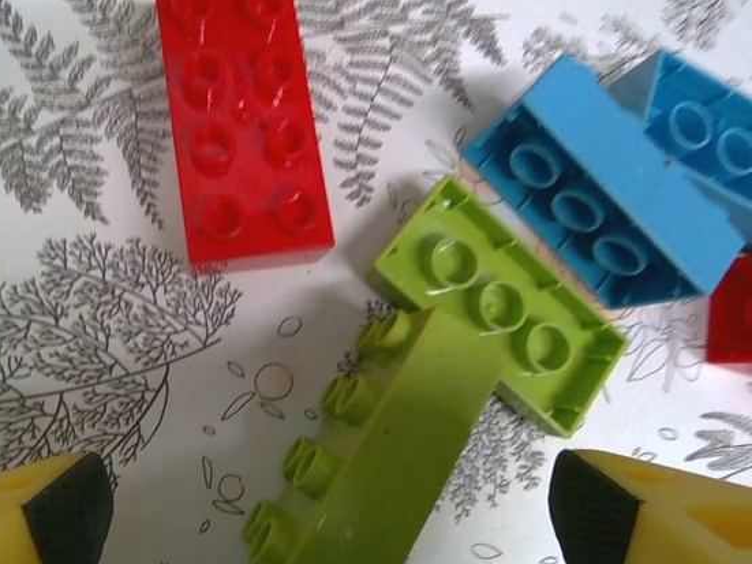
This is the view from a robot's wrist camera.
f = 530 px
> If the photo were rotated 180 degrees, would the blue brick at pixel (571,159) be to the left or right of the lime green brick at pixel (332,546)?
left
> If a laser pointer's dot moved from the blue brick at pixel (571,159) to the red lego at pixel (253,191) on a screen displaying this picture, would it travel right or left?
left
